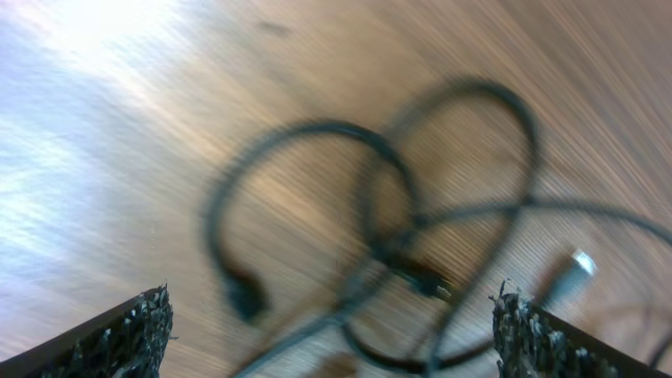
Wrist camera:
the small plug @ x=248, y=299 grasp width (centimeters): 1.8
